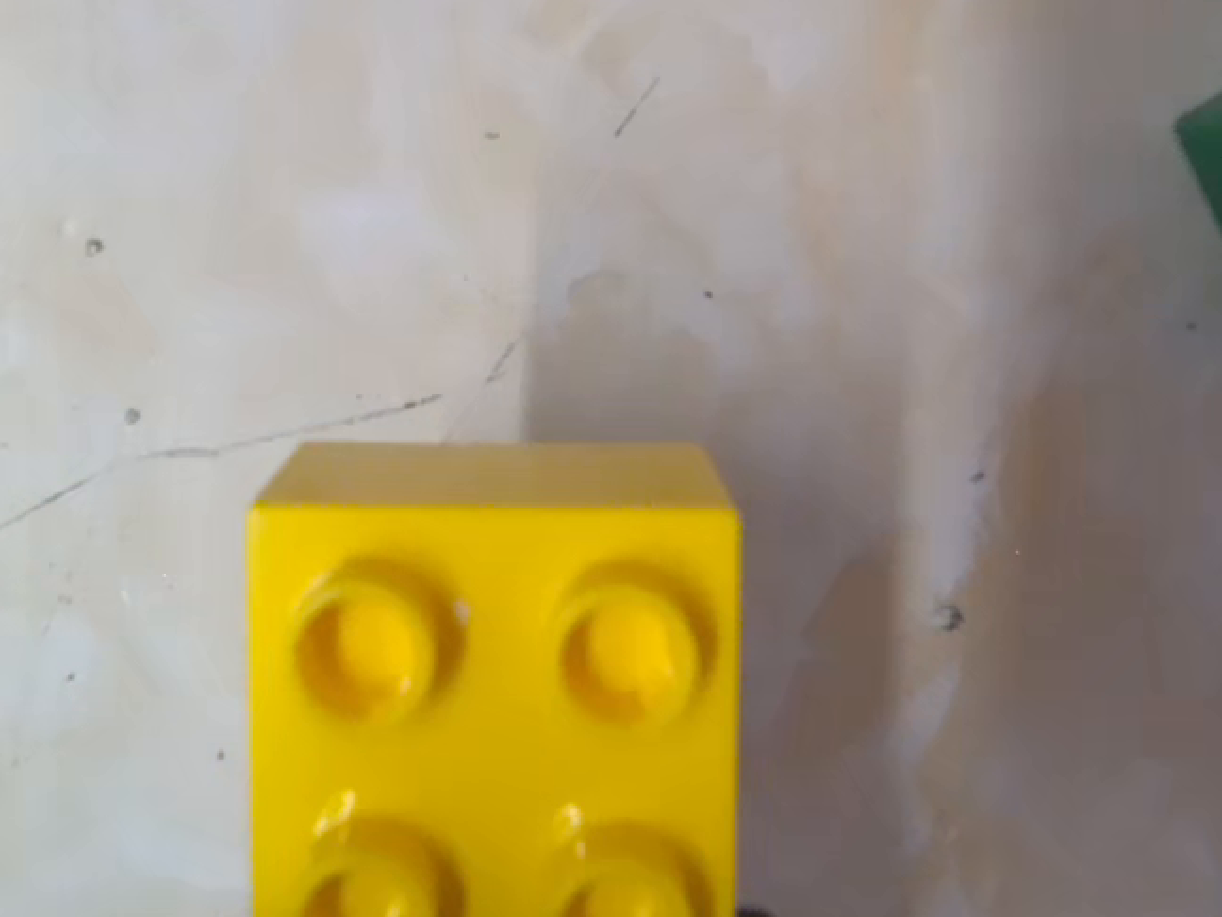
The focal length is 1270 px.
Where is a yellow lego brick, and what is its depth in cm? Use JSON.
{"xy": [495, 597], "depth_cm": 7.9}
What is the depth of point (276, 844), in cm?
8.0
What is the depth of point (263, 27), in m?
0.136
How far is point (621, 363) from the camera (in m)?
0.141
